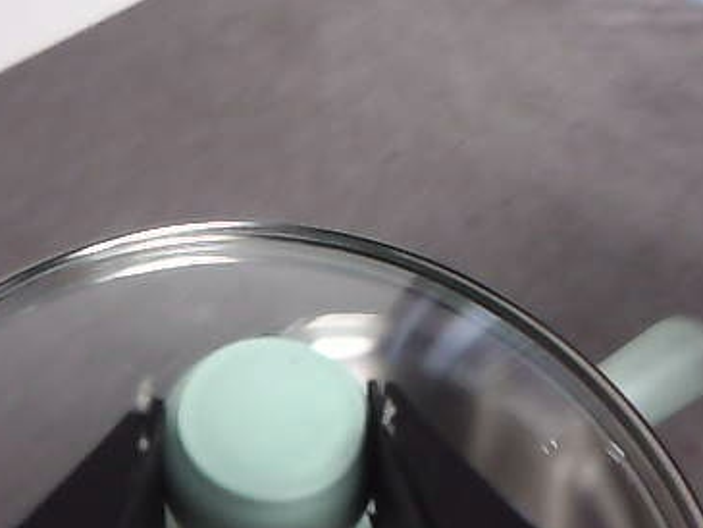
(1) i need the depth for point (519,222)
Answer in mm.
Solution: Measured from the camera, point (519,222) is 574 millimetres away.
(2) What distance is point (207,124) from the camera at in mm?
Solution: The range from the camera to point (207,124) is 619 millimetres.
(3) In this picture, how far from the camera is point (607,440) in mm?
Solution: Point (607,440) lies at roughly 179 millimetres from the camera.
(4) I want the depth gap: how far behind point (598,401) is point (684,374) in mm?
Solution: Point (684,374) is farther from the camera than point (598,401) by 168 millimetres.
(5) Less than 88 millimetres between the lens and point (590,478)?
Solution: no
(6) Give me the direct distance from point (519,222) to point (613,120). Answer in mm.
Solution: Between point (519,222) and point (613,120), the distance is 144 millimetres.
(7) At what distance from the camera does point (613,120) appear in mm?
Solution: Along the camera's viewing axis, point (613,120) is 659 millimetres out.
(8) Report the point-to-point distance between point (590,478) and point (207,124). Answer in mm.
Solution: The segment joining point (590,478) and point (207,124) has a length of 488 millimetres.
